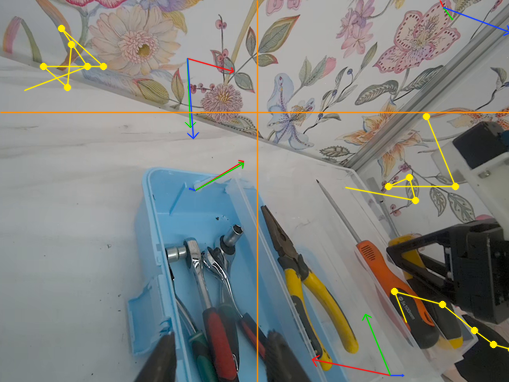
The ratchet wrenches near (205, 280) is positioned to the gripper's left.
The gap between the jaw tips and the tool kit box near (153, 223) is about 163mm.
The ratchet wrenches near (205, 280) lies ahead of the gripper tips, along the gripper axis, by 176mm.
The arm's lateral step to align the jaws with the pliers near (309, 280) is 93mm to the right.
